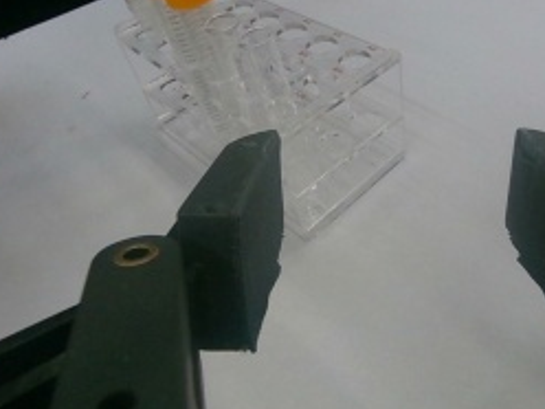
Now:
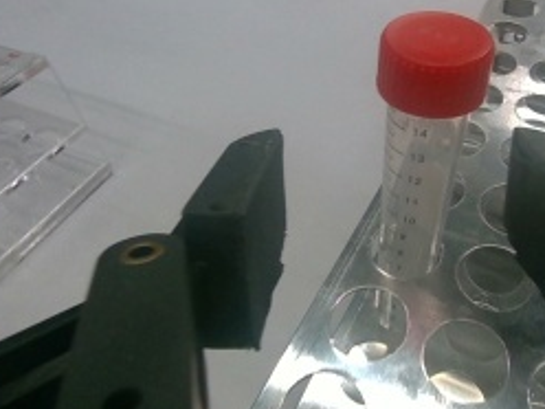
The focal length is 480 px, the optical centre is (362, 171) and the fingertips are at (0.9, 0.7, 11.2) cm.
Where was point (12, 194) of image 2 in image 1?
[341, 167]
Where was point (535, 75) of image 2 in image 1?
out of view
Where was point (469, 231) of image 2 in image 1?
out of view
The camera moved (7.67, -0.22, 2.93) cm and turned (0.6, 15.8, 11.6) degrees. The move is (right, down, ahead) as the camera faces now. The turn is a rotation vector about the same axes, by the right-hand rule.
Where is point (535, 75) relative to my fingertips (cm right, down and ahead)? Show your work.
In image 1: out of view, so can't triangulate
Estimated depth ≈ 18.1 cm
Right of the camera = (x - centre x) * depth / focal length = (535 - 362) * 18.1 / 480 = 6.5 cm
Down from the camera = (y - centre y) * depth / focal length = (75 - 171) * 18.1 / 480 = -3.6 cm
From the fingertips = (right, down, depth) - fingertips = (6.5, -3.6, 18.1) - (0.9, 0.7, 11.2) = (5.6, -4.3, 6.9) cm
If I closed now, would that point be between the fingertips? no
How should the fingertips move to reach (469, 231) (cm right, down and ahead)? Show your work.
In image 1: out of view, so can't triangulate
Estimated depth ≈ 13.1 cm
Right of the camera = (x - centre x) * depth / focal length = (469 - 362) * 13.1 / 480 = 2.9 cm
Down from the camera = (y - centre y) * depth / focal length = (231 - 171) * 13.1 / 480 = 1.6 cm
From the fingertips = (right, down, depth) - fingertips = (2.9, 1.6, 13.1) - (0.9, 0.7, 11.2) = (2.0, 0.9, 1.9) cm
If I closed now, would that point be between the fingertips? maybe
